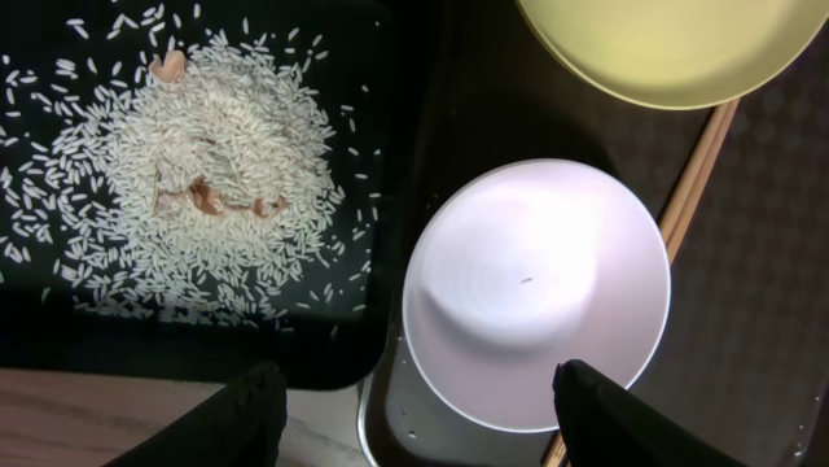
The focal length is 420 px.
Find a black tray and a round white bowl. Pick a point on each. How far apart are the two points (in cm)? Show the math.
Black tray: pixel (56, 337), depth ≈ 18.5 cm
Round white bowl: pixel (536, 287), depth ≈ 22.5 cm
Gap across the image ≈ 22.5 cm
Depth gap = 22.5 - 18.5 = 4.0 cm
Distance = √(gap across the image² + depth gap²) = √(22.5² + 4.0²) = 22.9 cm
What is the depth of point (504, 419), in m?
0.194
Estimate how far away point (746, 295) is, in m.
0.246
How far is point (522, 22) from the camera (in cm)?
21.0
